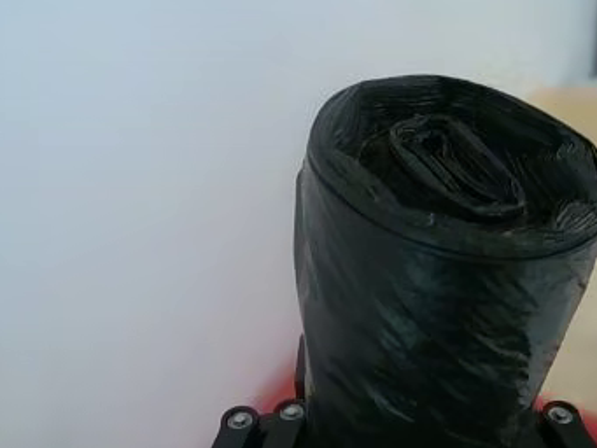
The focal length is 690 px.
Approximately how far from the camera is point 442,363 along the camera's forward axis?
10.4 cm

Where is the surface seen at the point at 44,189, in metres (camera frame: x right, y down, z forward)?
(-0.092, -0.012, 0.266)

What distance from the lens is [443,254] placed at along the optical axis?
3.59 inches

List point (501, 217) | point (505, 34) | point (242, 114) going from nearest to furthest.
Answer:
point (501, 217)
point (242, 114)
point (505, 34)

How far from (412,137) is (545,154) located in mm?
24

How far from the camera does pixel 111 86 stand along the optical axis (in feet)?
0.943

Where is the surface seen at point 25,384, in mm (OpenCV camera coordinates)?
(-103, 61, 269)

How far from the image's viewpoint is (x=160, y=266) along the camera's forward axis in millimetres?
323

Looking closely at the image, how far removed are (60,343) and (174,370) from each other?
0.074m

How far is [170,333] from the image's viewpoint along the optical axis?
0.337 m

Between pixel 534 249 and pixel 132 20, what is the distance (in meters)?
0.238

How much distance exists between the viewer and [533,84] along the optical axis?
0.705m

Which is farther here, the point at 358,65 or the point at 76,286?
the point at 358,65

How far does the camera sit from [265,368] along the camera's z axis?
410 mm

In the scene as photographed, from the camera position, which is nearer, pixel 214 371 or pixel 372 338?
pixel 372 338

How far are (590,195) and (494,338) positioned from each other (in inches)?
1.13

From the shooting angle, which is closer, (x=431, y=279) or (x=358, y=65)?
(x=431, y=279)

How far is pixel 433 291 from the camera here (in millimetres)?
96

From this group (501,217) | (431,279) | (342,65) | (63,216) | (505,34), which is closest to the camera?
(431,279)

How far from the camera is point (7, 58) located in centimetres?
25.2

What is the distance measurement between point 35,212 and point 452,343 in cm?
20.2

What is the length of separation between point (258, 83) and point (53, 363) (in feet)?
0.548

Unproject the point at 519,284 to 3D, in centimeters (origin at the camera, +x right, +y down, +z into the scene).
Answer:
(3.1, 0.8, 9.4)
